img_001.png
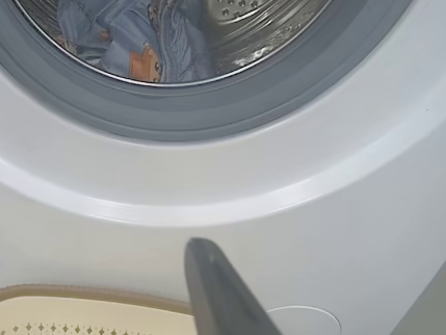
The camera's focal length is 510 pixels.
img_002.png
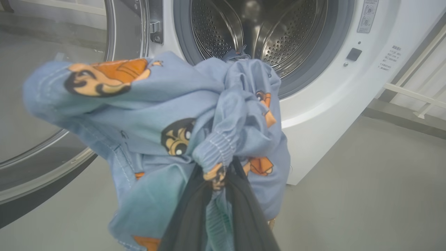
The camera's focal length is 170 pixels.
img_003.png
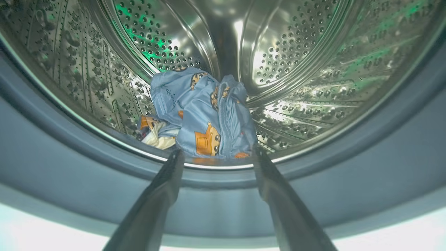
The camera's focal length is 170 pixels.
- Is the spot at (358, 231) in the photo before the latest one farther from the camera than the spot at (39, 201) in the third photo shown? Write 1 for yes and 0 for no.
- 1
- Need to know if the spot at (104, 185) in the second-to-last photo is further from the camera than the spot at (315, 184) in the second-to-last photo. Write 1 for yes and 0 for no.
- 0
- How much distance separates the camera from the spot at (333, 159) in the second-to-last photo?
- 74.8 cm.
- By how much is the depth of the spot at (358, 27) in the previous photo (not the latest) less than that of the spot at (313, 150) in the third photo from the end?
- 13.5 cm.
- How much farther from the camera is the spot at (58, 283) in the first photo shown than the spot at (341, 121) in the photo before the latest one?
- 6.0 cm.
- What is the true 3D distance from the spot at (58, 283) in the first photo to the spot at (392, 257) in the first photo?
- 29.8 cm.
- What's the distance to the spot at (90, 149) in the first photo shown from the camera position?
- 39.6 cm.
